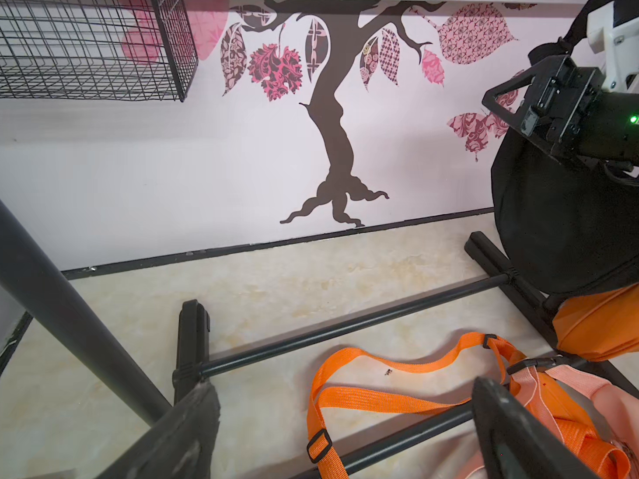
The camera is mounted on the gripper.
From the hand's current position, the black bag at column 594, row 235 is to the right.
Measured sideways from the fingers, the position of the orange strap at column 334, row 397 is one centimetre left.
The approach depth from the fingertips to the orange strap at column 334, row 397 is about twenty centimetres.
